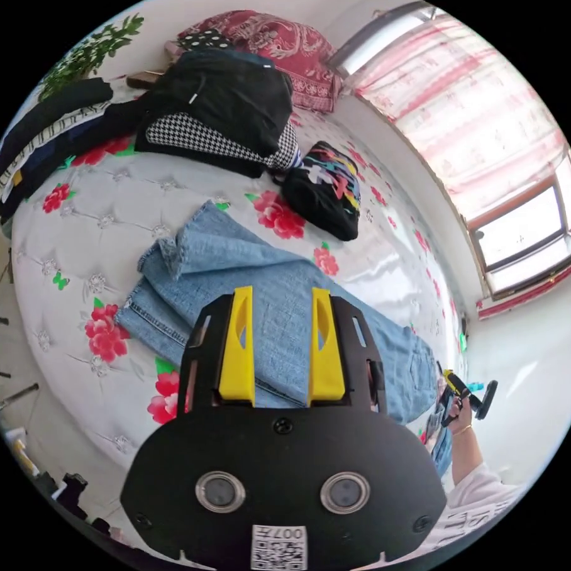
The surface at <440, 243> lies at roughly 55 in from the camera.
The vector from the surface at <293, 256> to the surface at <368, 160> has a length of 57 in.
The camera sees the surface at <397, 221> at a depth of 38 in.
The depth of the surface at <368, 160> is 47 in.
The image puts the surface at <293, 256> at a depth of 15 in.
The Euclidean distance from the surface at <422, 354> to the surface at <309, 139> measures 46 in.
